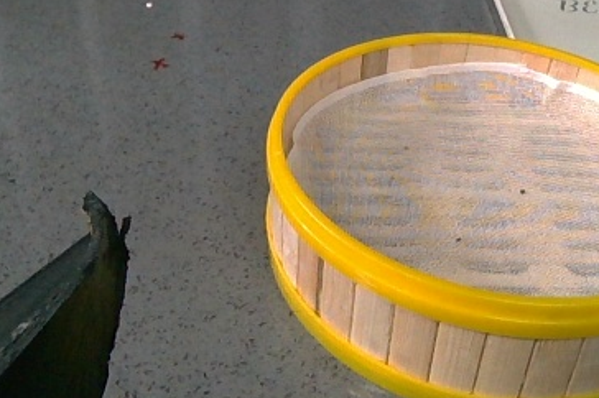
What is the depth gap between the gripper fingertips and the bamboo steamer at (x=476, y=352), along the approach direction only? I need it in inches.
roughly 3.5 in
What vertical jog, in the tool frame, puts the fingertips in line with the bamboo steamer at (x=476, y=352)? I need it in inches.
down: 5.2 in
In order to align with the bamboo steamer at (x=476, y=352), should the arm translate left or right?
right
